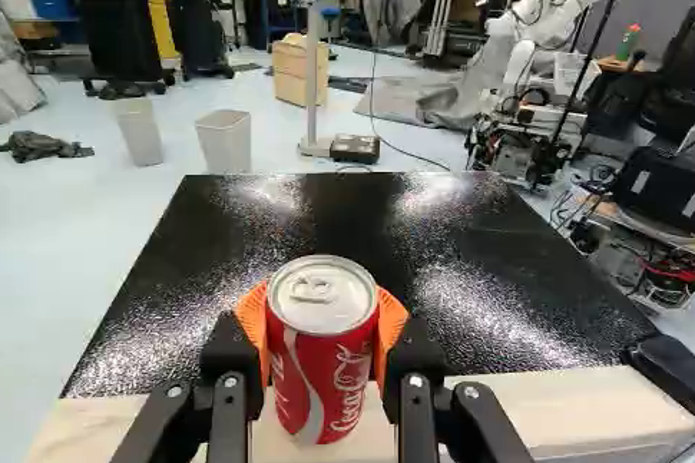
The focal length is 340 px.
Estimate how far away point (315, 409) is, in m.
0.188
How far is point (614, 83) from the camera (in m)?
2.240
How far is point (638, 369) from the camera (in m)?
0.251
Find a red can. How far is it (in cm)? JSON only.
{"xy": [323, 297], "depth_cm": 17.1}
